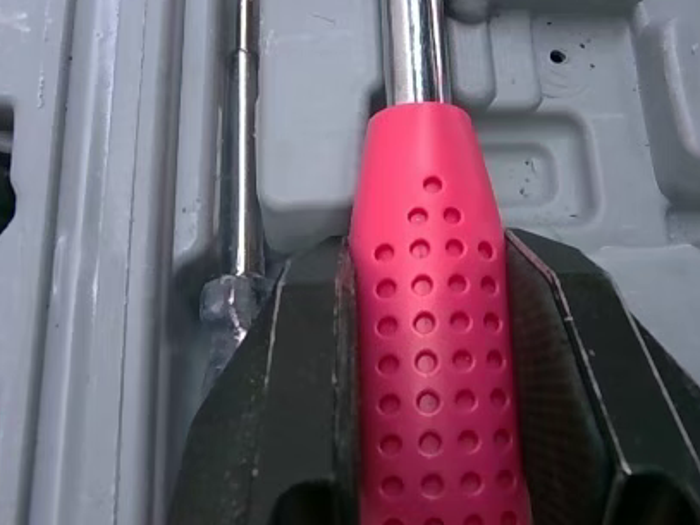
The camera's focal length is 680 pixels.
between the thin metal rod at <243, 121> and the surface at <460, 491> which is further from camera thin metal rod at <243, 121>
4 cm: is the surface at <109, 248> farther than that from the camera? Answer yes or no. Yes.
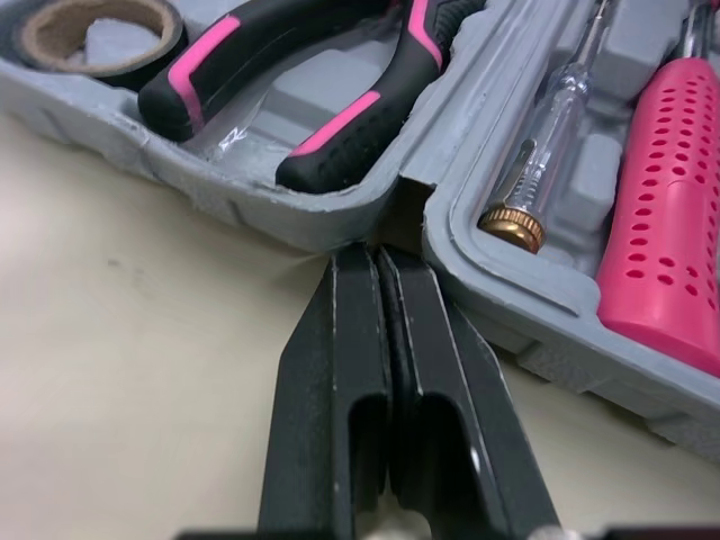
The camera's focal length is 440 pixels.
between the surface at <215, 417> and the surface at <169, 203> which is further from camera surface at <169, 203>
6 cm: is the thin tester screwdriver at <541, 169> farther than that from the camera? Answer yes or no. Yes.
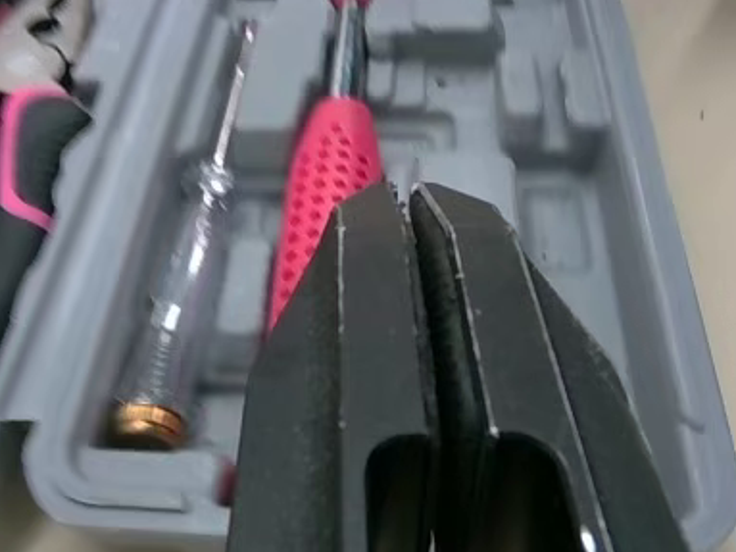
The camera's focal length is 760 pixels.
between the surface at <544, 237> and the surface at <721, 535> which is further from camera surface at <544, 237>
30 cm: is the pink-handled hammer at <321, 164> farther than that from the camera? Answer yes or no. No.
